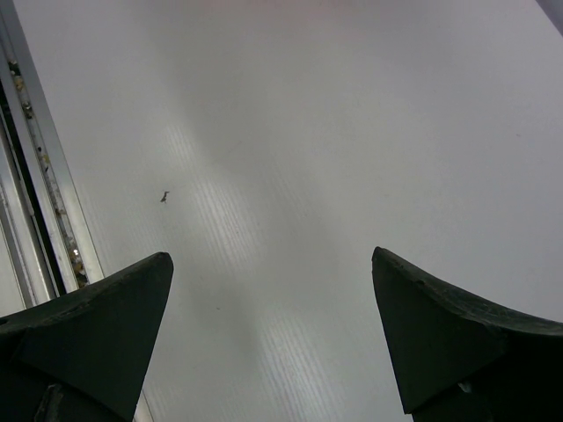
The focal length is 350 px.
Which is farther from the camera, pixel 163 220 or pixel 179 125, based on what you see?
pixel 179 125

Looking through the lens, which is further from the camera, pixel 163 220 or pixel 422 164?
pixel 422 164

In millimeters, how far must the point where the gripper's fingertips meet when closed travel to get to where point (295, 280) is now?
180

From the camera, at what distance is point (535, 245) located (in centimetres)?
38.8

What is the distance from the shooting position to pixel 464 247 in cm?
36.9

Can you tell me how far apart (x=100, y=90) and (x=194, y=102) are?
9.2cm

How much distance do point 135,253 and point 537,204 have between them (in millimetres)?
445

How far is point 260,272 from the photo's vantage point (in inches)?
12.59

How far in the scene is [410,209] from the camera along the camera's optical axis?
370mm

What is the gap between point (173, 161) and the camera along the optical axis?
336mm

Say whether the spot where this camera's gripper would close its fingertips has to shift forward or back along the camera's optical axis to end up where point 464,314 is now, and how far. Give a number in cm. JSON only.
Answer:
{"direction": "back", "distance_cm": 7.1}

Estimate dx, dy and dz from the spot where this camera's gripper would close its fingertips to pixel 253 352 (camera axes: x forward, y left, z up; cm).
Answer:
(14.8, 2.0, -10.0)

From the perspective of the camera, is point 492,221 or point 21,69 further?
point 492,221

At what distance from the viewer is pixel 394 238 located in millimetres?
356

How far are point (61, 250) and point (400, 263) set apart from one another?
0.298 meters

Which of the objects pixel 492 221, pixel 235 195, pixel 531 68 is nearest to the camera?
pixel 235 195

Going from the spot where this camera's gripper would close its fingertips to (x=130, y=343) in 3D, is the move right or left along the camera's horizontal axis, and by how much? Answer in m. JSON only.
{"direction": "left", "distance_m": 0.043}

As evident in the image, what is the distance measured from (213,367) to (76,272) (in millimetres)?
146

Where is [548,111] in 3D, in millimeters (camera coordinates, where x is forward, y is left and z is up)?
(460, -355, 137)

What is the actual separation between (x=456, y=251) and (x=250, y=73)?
0.968ft

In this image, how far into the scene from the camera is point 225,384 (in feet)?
0.936

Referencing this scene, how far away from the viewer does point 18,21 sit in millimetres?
349

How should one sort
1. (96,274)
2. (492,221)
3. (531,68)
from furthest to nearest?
(531,68), (492,221), (96,274)

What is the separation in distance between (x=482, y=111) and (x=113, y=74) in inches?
17.11

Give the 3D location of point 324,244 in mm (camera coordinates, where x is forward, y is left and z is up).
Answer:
(340, -40, -30)

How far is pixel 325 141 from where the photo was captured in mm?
376

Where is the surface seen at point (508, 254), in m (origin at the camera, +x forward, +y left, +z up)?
(0.377, -0.246, -0.045)
